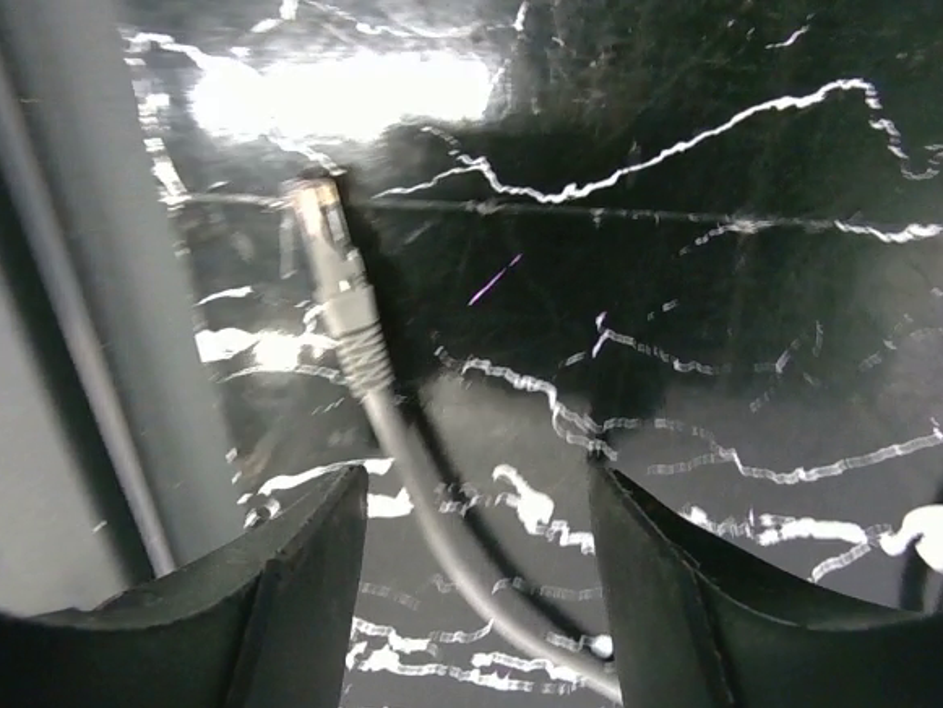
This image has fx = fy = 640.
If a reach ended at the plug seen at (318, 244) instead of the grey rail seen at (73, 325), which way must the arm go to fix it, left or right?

Left.

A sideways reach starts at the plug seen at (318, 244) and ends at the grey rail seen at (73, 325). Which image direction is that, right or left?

Left.

